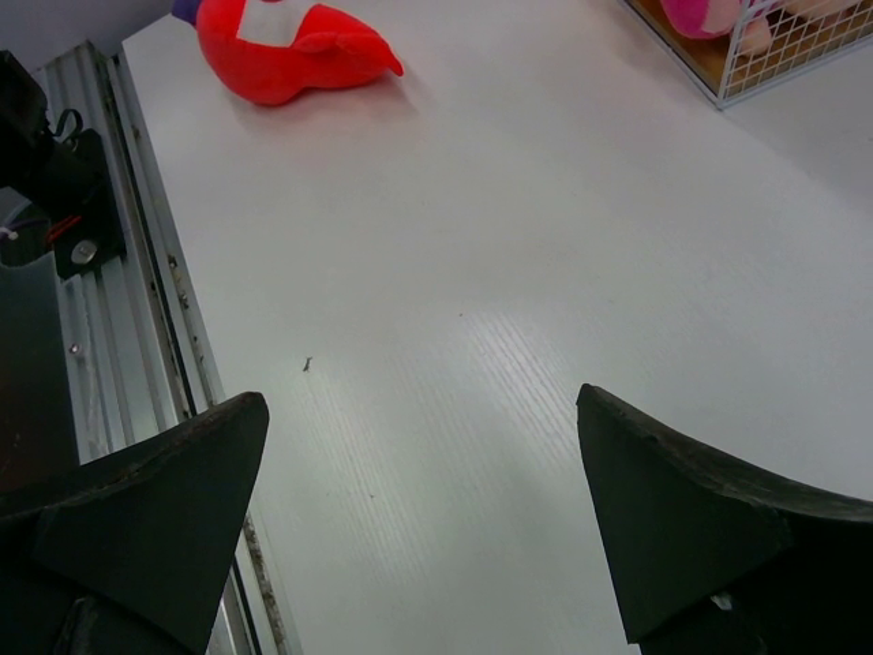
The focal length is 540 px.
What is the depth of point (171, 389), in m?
0.437
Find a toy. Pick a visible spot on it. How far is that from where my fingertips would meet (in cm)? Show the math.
Where the fingertips would meet: pixel (420, 401), depth ~ 14.9 cm
Toy: pixel (265, 57), depth ~ 48.2 cm
Ahead = object depth - fingertip depth = 48.2 - 14.9 = 33.3 cm
Right of the fingertips ~ -15.2 cm
Down from the fingertips ~ -26.6 cm
Total distance = sqrt(ahead**2 + right**2 + down**2) = sqrt(33.3**2 + (-15.2)**2 + (-26.6)**2) = 45.2 cm
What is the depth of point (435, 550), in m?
0.333
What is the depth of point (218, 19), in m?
0.468
